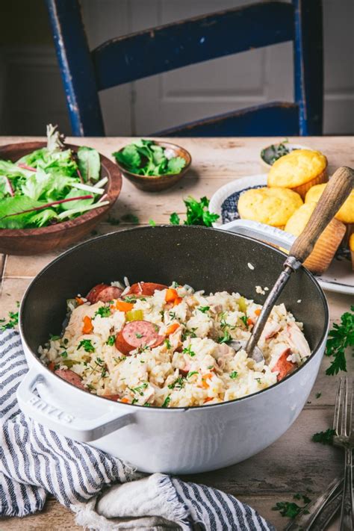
Query: Which of point (206, 449) and the small wooden bowl at (158, 179) is at the greater distance from the camera?
Result: the small wooden bowl at (158, 179)
Query: depth from camera for the sliced sausage at (137, 336)
[inches]
Result: 36.3 inches
Query: What's the camera depth reading for the cornbread muffin at (323, 241) (inches)?
Result: 41.3 inches
Query: Depth to point (262, 398), please. [inches]
Result: 31.3 inches
